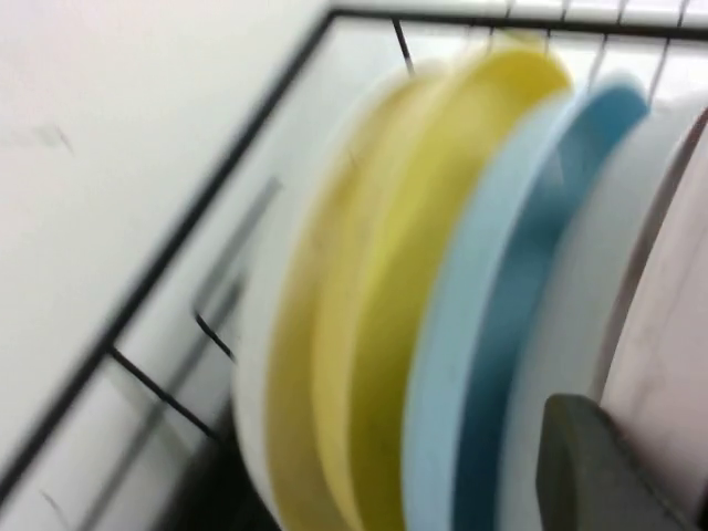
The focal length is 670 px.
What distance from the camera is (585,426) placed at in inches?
3.92

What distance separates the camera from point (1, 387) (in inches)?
12.95

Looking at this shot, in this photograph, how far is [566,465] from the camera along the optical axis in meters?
0.098

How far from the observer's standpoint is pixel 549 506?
0.110 metres

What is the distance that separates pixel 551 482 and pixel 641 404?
0.064 feet

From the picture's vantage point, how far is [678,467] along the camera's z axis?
0.099 meters

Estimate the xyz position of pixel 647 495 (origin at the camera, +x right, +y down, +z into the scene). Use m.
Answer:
(0.035, 0.027, 0.082)

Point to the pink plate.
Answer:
(669, 321)

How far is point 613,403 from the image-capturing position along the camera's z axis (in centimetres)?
10.6

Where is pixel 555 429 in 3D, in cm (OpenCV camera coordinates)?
(3.1, 2.5, 10.7)

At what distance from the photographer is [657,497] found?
82 mm

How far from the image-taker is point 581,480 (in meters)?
0.087
